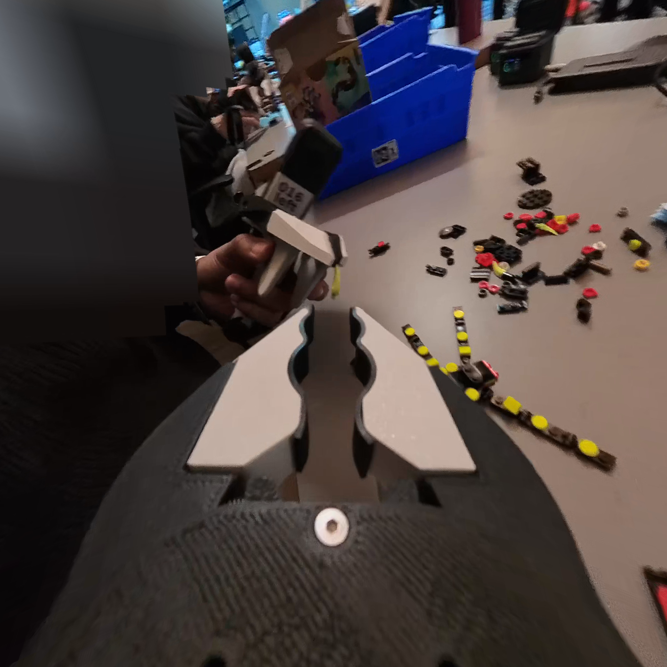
So how far away from us is pixel x=569, y=524 in this picture? Roughly is fine.
The depth is 15 centimetres.

Can you tell me which is farther away, pixel x=17, y=362 or pixel x=285, y=400?
Pixel x=17, y=362 is the more distant one.

Pixel x=442, y=61 is how far from the camera? Roughly is fine.
Close to 48 centimetres.

checking depth order, pixel x=62, y=529 or pixel x=326, y=618 nearer the camera?
It looks like pixel x=326, y=618 is nearer.

How far away from the viewer does pixel x=270, y=226 sit? Roughly is fine.
About 18 centimetres from the camera.

Next, the distance between pixel x=326, y=618 and pixel x=270, y=226. Roughly is fine.
Best guess: 18 centimetres.

What's the 3D distance pixel x=17, y=362 to pixel x=569, y=524? Roughly is fine.
They're about 33 centimetres apart.

